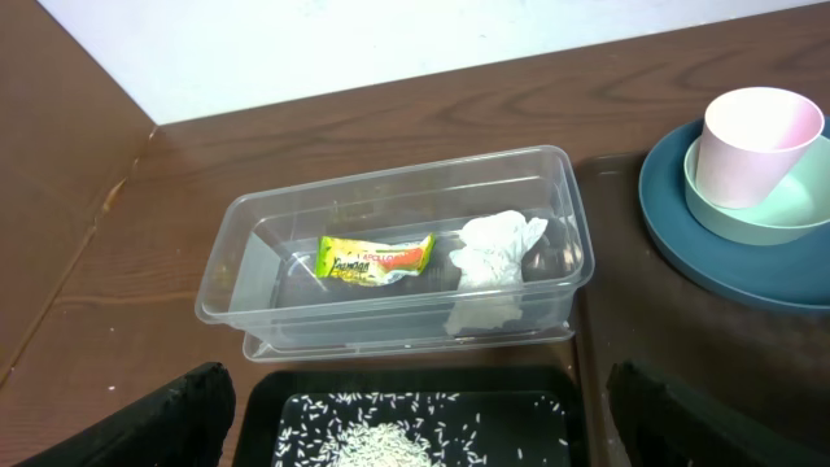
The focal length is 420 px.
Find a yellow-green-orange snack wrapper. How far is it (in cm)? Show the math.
Pixel: (367, 263)
Edge pixels: (374, 243), (375, 286)
Size in pixels = sqrt((375 - 374)^2 + (286 - 243)^2) = 43 px
Actual size ≈ 4.5 cm
Distance from the camera = focal length * actual size / size in pixels = 420 * 4.5 / 43 = 44.0 cm
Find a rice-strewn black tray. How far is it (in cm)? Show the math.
Pixel: (516, 420)
Edge pixels: (245, 417), (582, 416)
Size in pixels = sqrt((582 - 245)^2 + (417 - 416)^2) = 337 px
Actual size ≈ 28.0 cm
Distance from the camera = focal length * actual size / size in pixels = 420 * 28.0 / 337 = 34.9 cm
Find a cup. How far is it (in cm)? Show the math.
Pixel: (765, 121)
Edge pixels: (708, 108), (786, 172)
Size in pixels = sqrt((786 - 708)^2 + (172 - 108)^2) = 101 px
Actual size ≈ 7.5 cm
Distance from the camera = focal length * actual size / size in pixels = 420 * 7.5 / 101 = 31.2 cm
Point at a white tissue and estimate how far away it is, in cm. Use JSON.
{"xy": [499, 238], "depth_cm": 39.4}
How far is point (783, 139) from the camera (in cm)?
33.3
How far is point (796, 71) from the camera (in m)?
0.46
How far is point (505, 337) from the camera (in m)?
0.37
